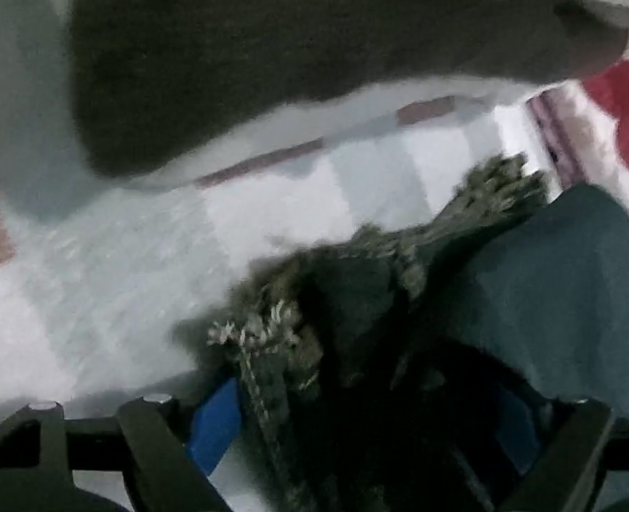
Operator: Find the distance between point <401, 225> and the camera.
1. 0.15 m
2. 0.25 m
3. 0.09 m
4. 0.06 m
Robot: 2
Operator: Could you check if point <115, 152> is closer to the camera than 0.04 m?
1. No
2. Yes
Robot: 1
Operator: Please report the distance between the lens and point <117, 92>.
1. 0.15 m
2. 0.31 m
3. 0.63 m
4. 0.08 m
Robot: 4
Operator: Point <401, 225> to point <22, 151>, how far?
1. 0.17 m
2. 0.10 m
Robot: 1
Operator: Estimate how far point <44, 452> lies from point <241, 2> in the physical scene.
1. 0.15 m
2. 0.04 m
3. 0.08 m
Robot: 3
